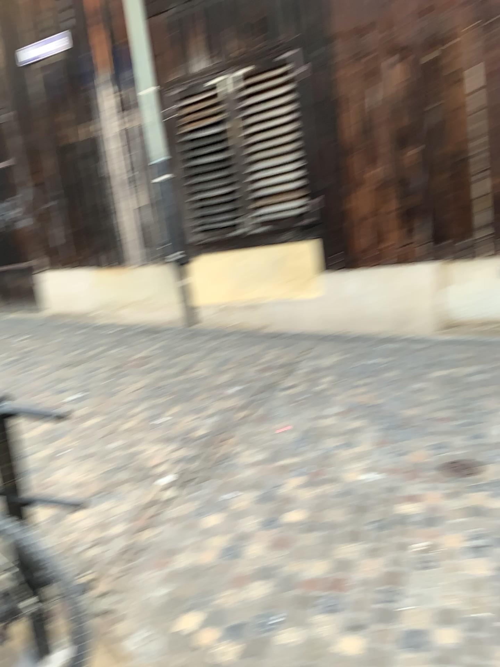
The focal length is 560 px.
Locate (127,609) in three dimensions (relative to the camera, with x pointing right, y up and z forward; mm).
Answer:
(-497, -1119, 2240)

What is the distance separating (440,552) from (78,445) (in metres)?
2.41

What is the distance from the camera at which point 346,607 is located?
2.09 m

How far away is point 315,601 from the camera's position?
2.14 m

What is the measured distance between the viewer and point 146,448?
3.67 meters

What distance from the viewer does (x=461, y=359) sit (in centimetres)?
471

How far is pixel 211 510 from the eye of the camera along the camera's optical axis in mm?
2877

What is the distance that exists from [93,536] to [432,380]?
2764 mm

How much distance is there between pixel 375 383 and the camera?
14.6ft

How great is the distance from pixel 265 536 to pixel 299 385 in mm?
2107

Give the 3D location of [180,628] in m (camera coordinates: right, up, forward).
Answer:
(-0.27, -1.12, 2.11)

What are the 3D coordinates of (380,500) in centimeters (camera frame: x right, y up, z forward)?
(64, -84, 277)

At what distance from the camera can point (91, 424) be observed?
4090 mm

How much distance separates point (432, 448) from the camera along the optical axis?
323cm

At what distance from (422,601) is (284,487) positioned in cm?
108

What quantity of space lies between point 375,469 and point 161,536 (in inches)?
47.7

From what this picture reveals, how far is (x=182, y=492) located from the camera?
309 centimetres
